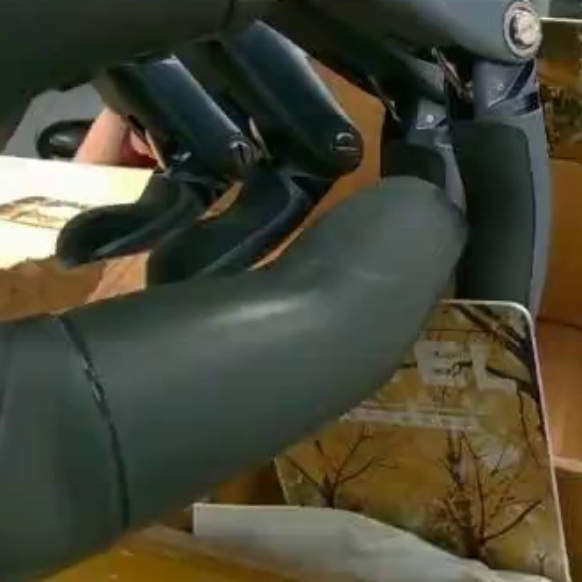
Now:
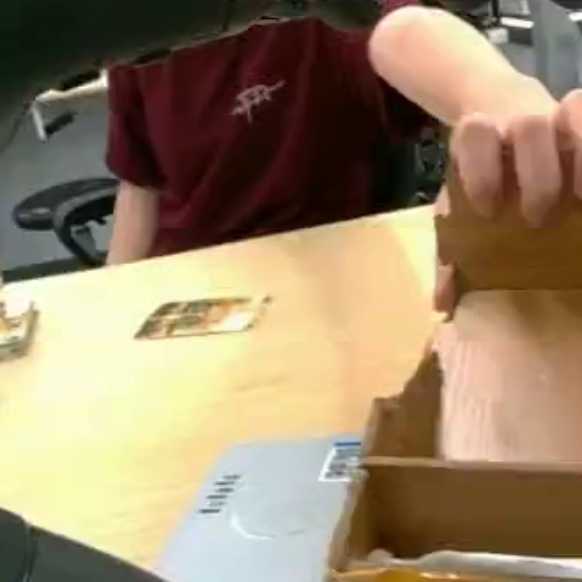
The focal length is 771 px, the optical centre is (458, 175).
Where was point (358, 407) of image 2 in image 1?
hidden
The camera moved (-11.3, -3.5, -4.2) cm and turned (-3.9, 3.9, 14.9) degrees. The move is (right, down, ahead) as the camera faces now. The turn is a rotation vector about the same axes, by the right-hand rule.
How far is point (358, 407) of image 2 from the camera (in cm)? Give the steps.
Match in image 1: hidden, so can't triangulate
Depth ≈ 40.0 cm
